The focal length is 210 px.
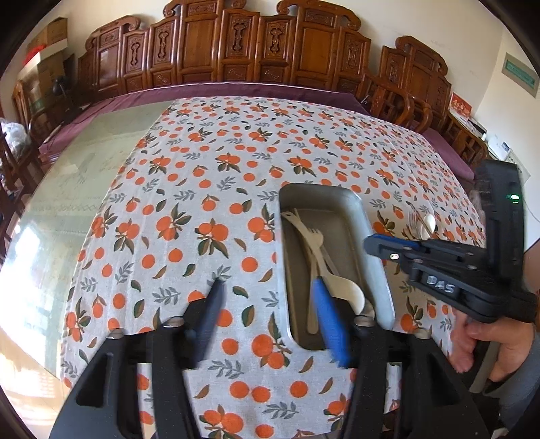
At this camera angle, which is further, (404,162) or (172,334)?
(404,162)

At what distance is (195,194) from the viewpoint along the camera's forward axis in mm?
319

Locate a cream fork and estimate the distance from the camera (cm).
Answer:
(316, 236), 26.7 cm

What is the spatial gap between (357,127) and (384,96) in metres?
0.554

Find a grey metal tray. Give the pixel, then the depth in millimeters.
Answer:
(355,231), 289 millimeters

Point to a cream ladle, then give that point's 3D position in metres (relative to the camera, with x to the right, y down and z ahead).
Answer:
(348, 290), at (0.094, 0.073, 0.229)

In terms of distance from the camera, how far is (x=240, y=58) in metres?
0.910

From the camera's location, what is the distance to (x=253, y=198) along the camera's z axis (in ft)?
1.071

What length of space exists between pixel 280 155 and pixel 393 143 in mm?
410

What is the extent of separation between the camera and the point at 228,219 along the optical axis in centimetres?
29.9

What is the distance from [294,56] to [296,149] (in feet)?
3.250

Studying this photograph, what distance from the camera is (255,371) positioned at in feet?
0.620

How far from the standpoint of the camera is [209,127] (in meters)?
0.442

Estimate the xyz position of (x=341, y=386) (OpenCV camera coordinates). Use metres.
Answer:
(0.084, 0.184, 0.183)

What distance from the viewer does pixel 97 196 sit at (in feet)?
0.979

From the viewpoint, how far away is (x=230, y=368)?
0.188 m

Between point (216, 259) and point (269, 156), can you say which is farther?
point (269, 156)

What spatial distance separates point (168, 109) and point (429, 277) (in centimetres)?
70.0

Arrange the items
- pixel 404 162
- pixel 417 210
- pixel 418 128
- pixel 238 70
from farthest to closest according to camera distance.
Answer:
pixel 238 70, pixel 418 128, pixel 404 162, pixel 417 210

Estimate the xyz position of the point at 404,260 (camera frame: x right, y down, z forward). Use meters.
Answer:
(0.107, 0.025, 0.138)
